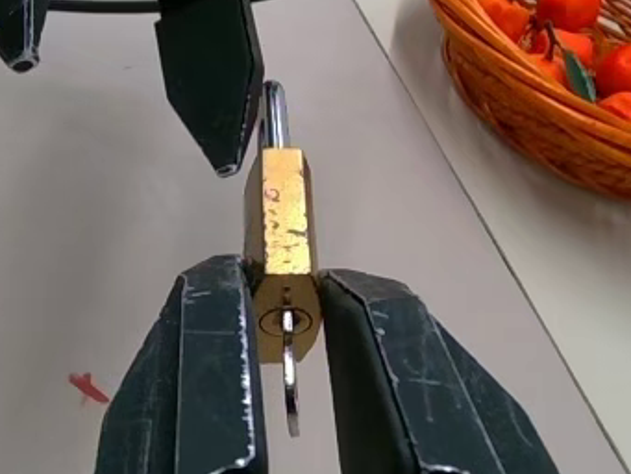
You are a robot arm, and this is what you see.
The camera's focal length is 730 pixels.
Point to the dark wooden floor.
no dark wooden floor in view
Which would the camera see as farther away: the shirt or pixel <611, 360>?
no shirt visible
Under 900 mm from the camera, pixel <561, 356>? Return a boolean.
true
